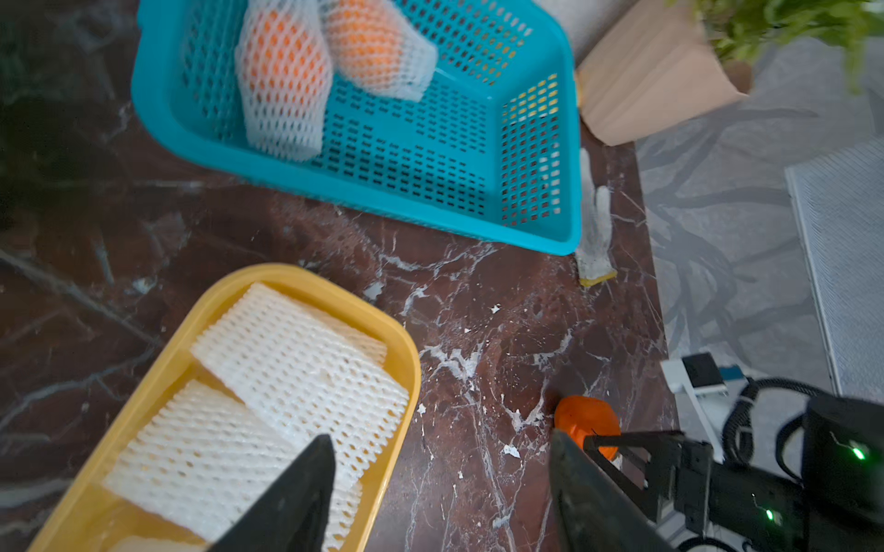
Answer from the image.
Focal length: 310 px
### If the yellow tray at x=93, y=518 is the target, which direction of camera turn would correct the aim, left or right?
Left

### When adding a border on one side to centre the yellow tray at x=93, y=518, which side gets the border, left or right?
Left

